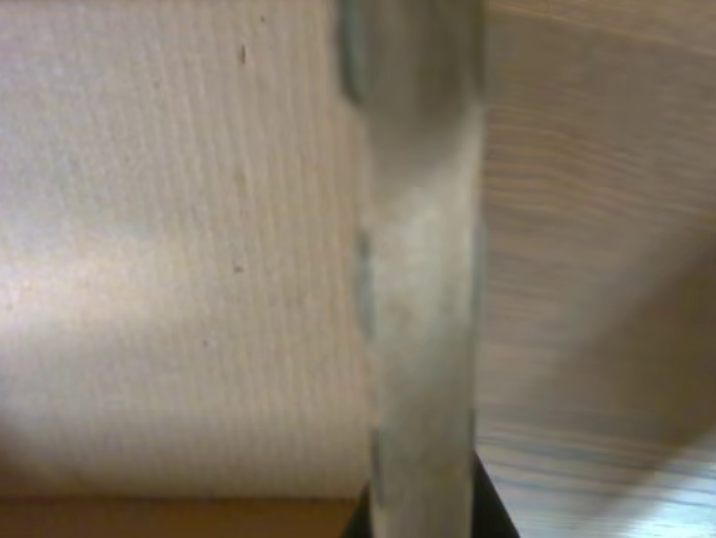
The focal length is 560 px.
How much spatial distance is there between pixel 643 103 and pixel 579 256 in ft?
0.320

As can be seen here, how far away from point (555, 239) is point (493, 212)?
1.58 inches

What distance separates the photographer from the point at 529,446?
318 millimetres

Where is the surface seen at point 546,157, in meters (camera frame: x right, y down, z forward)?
(0.109, -0.064, 0.310)

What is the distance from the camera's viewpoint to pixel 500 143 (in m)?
0.309

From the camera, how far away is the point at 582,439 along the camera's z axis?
318mm

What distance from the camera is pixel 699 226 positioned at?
31.1 cm

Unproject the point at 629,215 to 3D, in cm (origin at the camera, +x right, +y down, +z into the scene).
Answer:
(16.0, -3.2, 31.1)

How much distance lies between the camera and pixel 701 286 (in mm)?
312

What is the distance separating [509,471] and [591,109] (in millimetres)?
218

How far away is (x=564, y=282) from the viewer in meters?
0.313

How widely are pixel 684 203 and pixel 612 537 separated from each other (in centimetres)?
20.9

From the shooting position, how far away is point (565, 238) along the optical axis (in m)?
0.312

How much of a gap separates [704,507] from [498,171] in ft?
0.814

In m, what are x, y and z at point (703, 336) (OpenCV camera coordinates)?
(0.211, 0.041, 0.314)

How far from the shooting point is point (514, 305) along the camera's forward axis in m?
0.314

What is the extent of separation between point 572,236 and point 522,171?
4.8 centimetres

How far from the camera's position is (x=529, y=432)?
0.318 m
